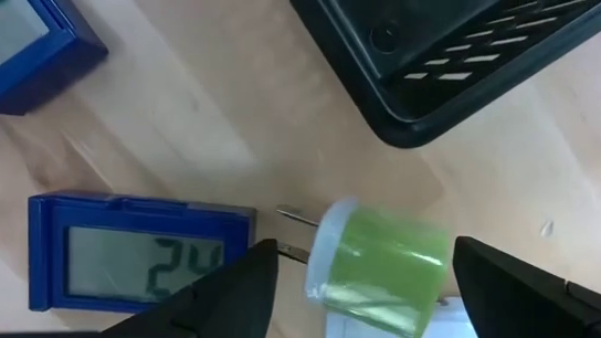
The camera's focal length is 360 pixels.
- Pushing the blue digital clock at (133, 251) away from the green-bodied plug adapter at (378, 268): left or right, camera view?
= left
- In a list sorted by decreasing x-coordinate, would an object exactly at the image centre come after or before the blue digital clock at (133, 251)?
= before
